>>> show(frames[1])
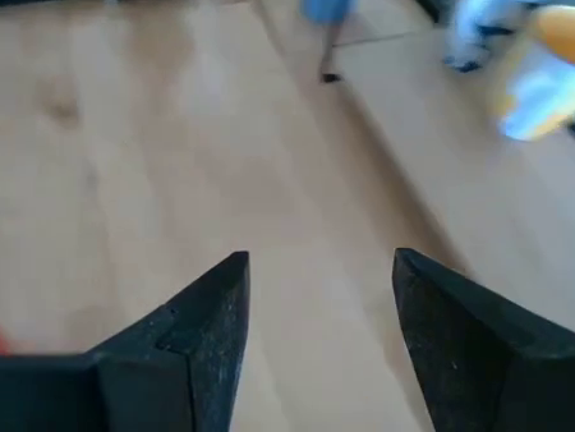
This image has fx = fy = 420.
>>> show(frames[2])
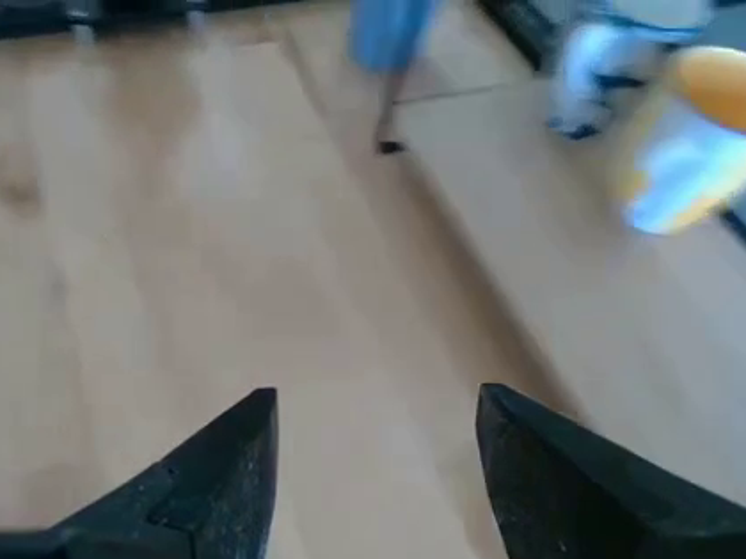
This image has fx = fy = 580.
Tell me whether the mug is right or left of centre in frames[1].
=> Right.
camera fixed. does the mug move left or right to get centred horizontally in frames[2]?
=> Left.
